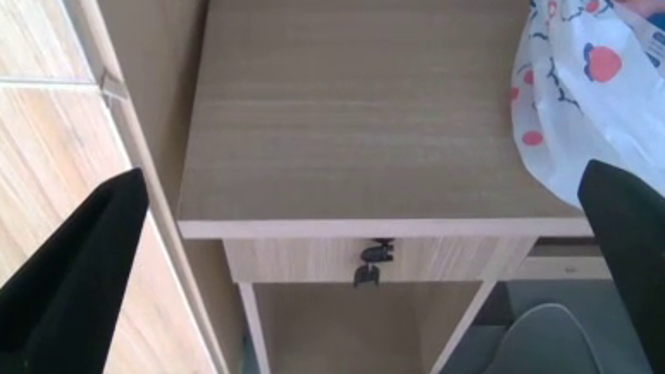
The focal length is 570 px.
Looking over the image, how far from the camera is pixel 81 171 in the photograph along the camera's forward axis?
481mm

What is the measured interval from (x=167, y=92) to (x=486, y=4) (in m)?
0.362

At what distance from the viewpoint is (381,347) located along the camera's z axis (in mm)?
1033

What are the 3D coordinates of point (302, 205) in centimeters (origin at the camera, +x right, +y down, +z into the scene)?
(-2.6, 1.7, 48.0)

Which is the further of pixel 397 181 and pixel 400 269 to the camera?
pixel 400 269

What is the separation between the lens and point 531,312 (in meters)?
1.205

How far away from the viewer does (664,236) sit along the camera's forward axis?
103 millimetres

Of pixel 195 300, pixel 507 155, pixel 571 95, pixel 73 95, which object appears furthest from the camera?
pixel 195 300

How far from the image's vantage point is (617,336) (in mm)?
1187

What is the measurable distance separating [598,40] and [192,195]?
0.339 metres

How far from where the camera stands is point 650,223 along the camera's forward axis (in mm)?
108

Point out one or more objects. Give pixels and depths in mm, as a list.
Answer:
- bag [653, 112]: 421 mm

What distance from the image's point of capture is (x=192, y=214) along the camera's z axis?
47.2 centimetres

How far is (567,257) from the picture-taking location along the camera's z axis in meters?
0.582

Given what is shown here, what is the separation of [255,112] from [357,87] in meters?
0.103

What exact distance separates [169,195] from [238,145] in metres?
0.087

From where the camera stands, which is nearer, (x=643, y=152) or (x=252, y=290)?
(x=643, y=152)

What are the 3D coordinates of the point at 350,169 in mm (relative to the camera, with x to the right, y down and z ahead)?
(14, -14, 505)
